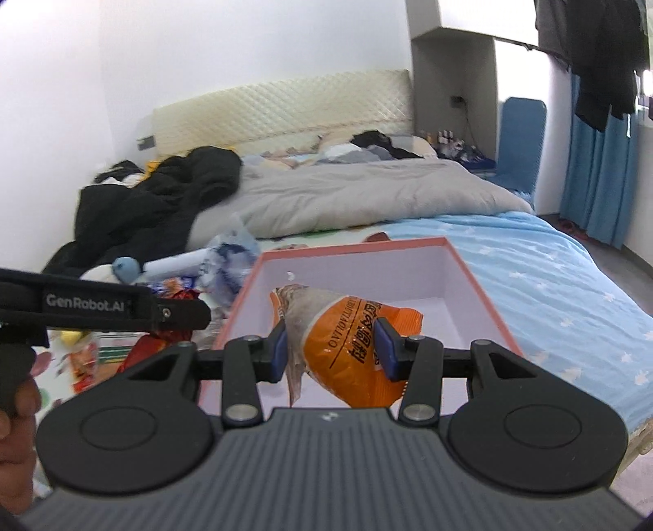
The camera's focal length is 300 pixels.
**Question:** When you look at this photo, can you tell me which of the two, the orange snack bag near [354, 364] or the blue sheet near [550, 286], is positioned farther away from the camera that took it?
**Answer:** blue sheet

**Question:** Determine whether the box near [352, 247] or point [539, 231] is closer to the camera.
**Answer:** box near [352, 247]

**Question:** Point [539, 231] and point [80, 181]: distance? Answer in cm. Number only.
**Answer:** 240.5

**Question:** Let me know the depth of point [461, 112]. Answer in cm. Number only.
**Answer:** 184.7

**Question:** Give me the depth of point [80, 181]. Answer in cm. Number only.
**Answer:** 146.0

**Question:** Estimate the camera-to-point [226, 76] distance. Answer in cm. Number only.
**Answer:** 172.8

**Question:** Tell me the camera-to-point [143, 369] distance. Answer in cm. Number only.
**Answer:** 6.9

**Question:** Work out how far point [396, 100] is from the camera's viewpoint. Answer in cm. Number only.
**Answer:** 181.7

